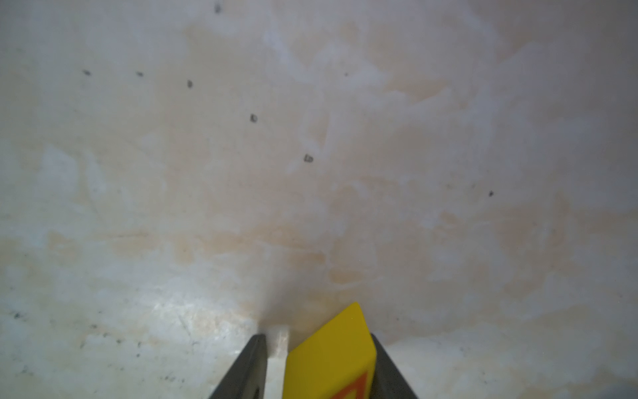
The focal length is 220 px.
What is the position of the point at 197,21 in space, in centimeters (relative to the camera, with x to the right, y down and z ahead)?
(-3.8, -5.8, 7.3)

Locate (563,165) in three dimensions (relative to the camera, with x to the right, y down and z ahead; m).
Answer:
(0.094, -0.017, 0.085)

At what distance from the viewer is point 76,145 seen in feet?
0.262

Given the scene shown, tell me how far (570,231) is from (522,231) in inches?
0.77

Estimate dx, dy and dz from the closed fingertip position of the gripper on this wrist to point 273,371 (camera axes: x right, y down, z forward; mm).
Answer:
(-19, 16, 6)

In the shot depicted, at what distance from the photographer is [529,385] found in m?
0.105

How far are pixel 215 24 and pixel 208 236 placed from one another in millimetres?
69

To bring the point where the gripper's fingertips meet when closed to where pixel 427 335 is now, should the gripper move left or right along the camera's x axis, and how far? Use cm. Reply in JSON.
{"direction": "right", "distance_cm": 4.9}

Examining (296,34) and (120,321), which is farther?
(120,321)

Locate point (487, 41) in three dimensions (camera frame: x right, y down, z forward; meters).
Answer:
(0.059, -0.054, 0.076)

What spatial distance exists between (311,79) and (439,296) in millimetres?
95

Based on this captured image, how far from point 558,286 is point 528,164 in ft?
0.171

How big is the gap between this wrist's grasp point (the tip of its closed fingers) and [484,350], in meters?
0.077

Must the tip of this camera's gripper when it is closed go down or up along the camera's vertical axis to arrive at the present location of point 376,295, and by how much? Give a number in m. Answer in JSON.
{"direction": "up", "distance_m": 0.018}

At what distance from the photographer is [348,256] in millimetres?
91

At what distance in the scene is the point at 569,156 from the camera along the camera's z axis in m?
0.084

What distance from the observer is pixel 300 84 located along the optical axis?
78 mm

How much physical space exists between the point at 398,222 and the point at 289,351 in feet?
0.230

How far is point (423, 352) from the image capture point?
10.0 centimetres

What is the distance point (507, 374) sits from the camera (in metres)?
0.103

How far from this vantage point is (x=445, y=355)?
0.101 metres

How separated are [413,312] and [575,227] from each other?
71 millimetres

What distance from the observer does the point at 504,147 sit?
0.083m
